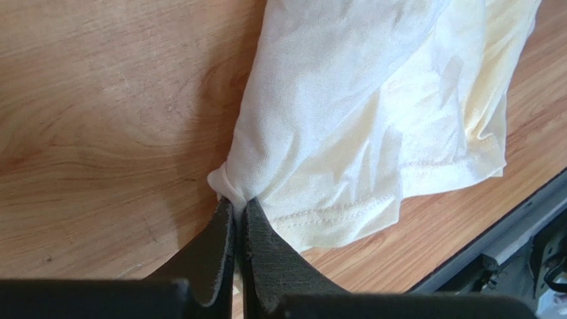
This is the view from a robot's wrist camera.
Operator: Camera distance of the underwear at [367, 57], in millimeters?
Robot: 158 mm
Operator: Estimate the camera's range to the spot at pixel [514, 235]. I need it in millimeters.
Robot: 350 mm
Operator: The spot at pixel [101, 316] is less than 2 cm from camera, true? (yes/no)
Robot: no
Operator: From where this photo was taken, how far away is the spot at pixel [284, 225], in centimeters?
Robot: 17.0 cm
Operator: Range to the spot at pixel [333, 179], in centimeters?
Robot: 17.5 cm
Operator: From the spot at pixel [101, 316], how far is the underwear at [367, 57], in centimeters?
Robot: 14.3 cm
